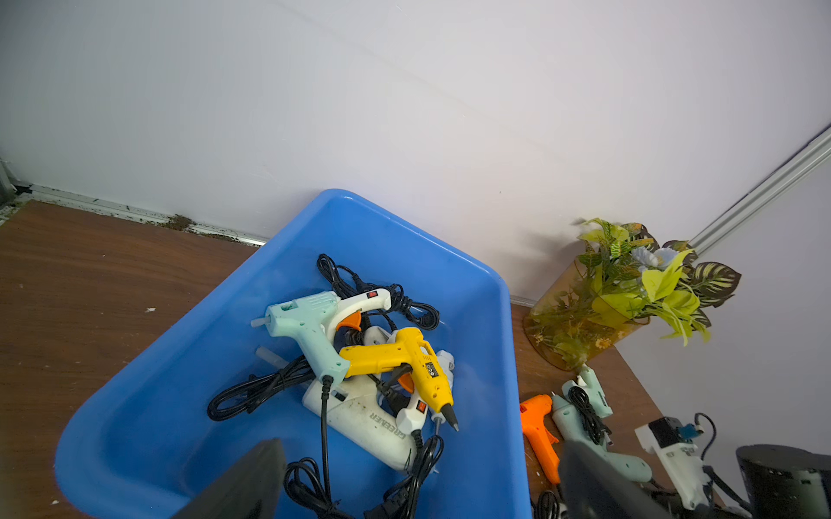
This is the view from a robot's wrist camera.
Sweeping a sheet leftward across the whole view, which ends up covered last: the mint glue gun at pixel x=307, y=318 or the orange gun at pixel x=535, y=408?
The mint glue gun
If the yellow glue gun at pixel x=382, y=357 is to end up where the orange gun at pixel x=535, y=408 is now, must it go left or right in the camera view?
Right
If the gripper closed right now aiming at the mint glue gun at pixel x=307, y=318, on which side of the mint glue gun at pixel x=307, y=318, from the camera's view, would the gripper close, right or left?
Right
